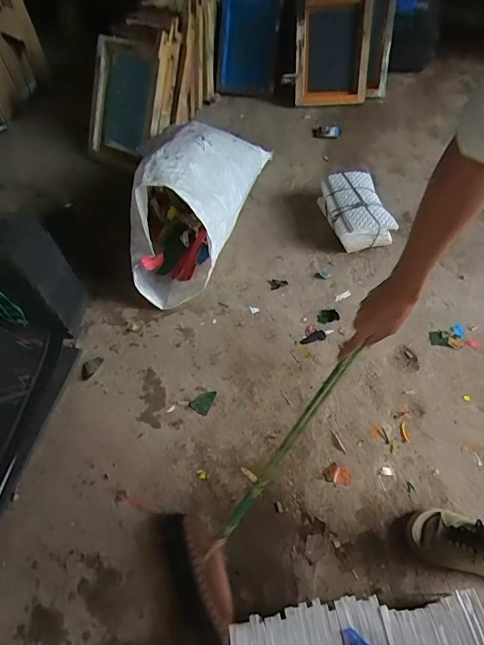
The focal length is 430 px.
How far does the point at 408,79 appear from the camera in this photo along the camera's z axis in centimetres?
214.3

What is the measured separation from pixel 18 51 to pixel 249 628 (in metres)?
2.657

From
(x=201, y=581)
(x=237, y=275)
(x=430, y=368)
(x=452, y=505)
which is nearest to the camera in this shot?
(x=201, y=581)

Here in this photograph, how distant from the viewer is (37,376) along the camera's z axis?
1.150m

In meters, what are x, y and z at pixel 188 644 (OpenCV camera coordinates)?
(-0.103, 0.618, 0.821)

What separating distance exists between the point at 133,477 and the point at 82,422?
8.01 inches

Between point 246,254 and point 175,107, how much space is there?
1.071 meters

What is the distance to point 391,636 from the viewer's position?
0.683m

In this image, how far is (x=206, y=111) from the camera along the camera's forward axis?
2.377 m

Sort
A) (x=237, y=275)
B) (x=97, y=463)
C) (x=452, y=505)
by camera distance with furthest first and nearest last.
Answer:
(x=237, y=275)
(x=97, y=463)
(x=452, y=505)

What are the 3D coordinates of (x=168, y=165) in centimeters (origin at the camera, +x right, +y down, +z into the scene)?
(-19.3, -41.6, 113.9)

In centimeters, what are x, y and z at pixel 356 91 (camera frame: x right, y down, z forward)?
(55.6, -112.7, 210.7)

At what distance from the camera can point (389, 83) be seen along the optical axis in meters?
2.116

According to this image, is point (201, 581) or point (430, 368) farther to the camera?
point (430, 368)

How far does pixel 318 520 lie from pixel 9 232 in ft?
3.398

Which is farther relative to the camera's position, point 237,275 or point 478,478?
point 237,275

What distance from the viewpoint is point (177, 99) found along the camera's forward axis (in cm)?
204.5

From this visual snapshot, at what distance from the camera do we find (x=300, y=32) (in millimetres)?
2105

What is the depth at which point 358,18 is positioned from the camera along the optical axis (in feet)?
6.861

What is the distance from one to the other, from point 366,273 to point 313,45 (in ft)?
4.680

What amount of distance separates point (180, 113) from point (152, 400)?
161.0cm

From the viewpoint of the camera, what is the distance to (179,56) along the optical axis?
199.7 cm

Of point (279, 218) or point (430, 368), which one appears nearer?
point (430, 368)
